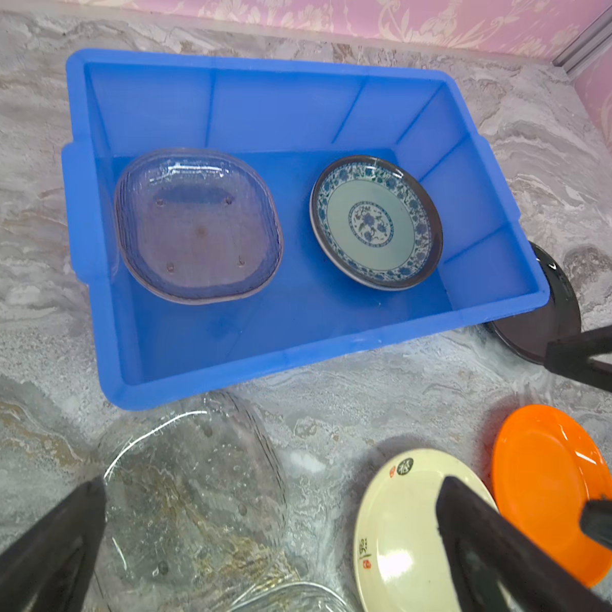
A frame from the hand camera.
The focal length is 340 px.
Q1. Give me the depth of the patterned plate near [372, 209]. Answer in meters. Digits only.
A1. 0.382

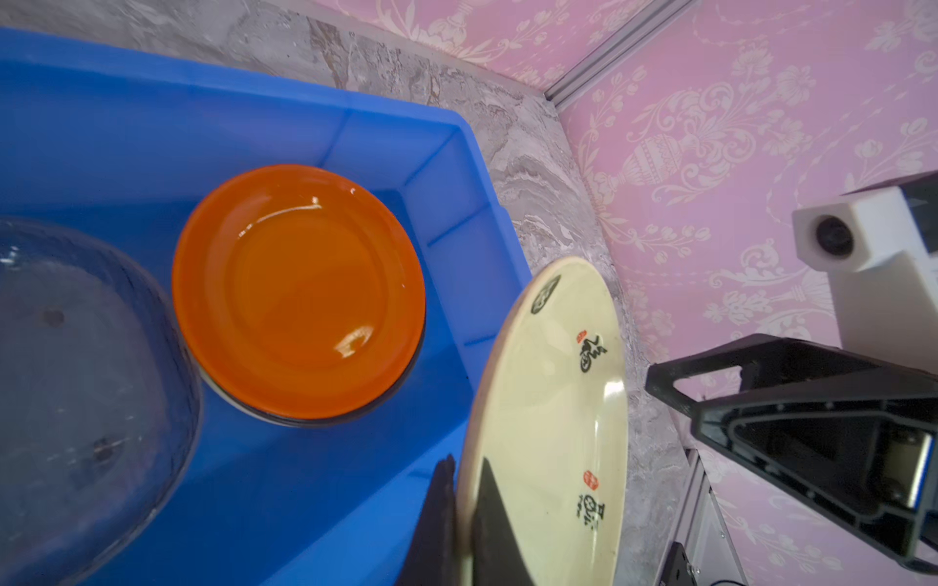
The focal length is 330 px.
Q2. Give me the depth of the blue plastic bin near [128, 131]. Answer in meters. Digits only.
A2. 0.147

